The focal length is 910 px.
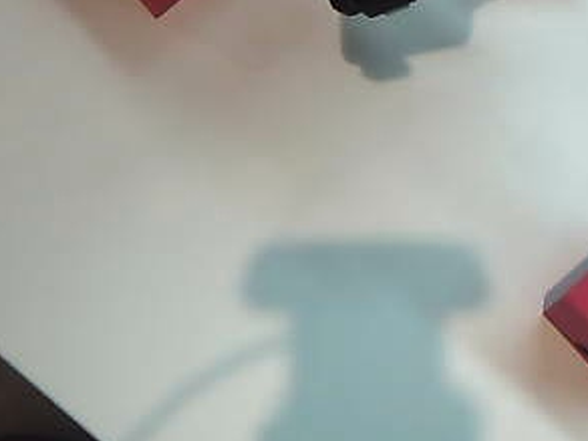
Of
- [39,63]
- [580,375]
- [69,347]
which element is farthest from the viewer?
[39,63]

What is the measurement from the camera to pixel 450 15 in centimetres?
37.9

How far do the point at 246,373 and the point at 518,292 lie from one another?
11.1 centimetres

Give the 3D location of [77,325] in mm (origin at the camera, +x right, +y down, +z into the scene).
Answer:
(-84, 41, 368)

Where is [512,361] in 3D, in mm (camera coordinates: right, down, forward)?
(84, 54, 345)

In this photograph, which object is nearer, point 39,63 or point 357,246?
point 357,246

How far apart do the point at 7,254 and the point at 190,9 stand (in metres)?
0.123

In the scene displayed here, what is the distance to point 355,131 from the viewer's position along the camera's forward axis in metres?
0.373

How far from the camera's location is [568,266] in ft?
1.151

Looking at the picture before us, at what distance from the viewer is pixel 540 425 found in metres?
0.339

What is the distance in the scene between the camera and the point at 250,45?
38.5 centimetres

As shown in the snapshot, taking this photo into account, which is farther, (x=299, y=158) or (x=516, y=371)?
(x=299, y=158)

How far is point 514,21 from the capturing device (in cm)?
37.5

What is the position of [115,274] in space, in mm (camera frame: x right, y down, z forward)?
(-70, 22, 371)

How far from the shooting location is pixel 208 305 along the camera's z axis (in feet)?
1.194

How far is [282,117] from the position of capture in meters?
0.377

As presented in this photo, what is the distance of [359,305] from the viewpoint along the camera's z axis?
0.357 m

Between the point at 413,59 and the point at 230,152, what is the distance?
0.272ft

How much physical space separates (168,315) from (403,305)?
0.093m

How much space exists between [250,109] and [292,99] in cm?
1.8

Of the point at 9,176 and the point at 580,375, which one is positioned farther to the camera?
the point at 9,176

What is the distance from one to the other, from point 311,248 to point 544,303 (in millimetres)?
95

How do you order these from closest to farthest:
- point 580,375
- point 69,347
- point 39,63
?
point 580,375 → point 69,347 → point 39,63
